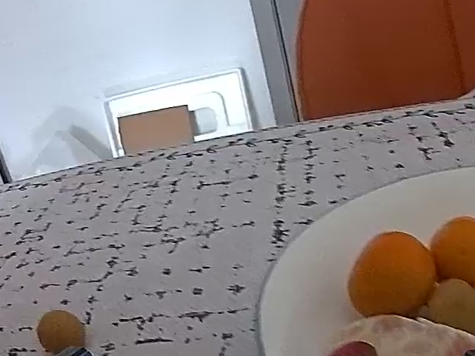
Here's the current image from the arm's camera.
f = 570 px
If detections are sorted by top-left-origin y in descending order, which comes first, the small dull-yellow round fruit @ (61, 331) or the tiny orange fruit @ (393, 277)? the small dull-yellow round fruit
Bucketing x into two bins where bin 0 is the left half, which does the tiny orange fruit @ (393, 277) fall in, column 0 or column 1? column 1
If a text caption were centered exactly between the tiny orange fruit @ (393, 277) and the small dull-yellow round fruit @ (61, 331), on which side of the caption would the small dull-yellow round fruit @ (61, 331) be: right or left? left
